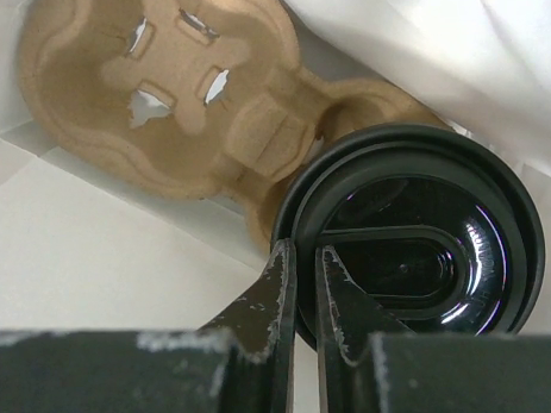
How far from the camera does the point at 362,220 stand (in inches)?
6.40

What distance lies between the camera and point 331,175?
15.9 cm

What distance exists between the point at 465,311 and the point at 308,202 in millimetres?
68

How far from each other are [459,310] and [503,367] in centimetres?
14.2

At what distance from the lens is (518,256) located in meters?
0.15

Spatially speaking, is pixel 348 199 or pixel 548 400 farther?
pixel 348 199

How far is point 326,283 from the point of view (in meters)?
0.11

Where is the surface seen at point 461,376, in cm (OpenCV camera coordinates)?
(1.3, 1.2, 3.2)

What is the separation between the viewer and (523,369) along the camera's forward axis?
0.104 ft

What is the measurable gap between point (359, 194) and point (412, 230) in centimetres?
2.2

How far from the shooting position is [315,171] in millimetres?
160

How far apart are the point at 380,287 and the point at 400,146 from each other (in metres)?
0.05

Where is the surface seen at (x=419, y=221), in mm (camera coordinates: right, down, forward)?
(50, 5, 159)

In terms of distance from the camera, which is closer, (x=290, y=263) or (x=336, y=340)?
(x=336, y=340)

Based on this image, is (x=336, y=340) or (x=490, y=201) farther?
(x=490, y=201)

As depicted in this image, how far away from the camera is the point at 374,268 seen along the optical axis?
15.9 cm

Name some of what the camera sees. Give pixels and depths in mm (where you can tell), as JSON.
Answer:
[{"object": "brown pulp carrier", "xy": [152, 69]}, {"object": "black lid", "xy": [421, 246], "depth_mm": 157}]

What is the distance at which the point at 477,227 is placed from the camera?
159mm
